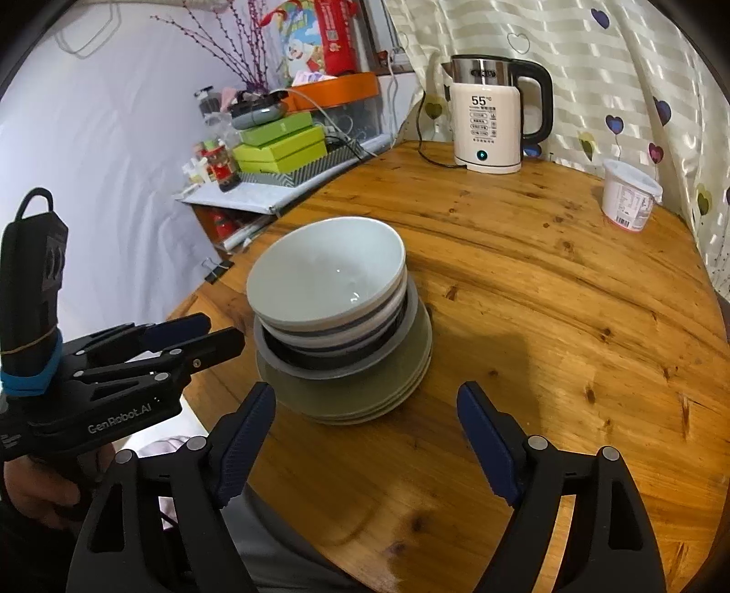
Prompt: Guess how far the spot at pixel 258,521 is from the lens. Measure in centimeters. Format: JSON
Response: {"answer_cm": 16.5}

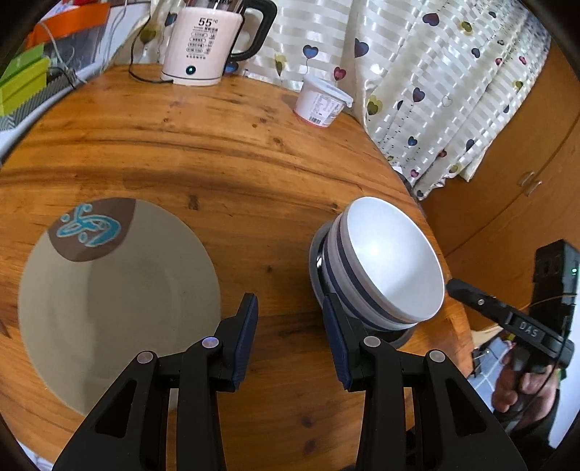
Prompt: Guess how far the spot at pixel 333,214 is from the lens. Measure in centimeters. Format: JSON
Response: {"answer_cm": 27.2}

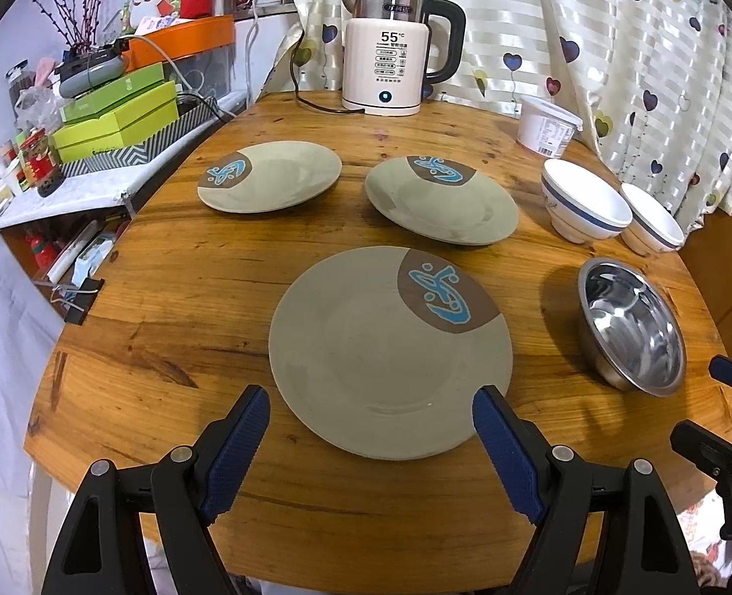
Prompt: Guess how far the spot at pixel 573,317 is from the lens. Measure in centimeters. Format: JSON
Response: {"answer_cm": 21.6}

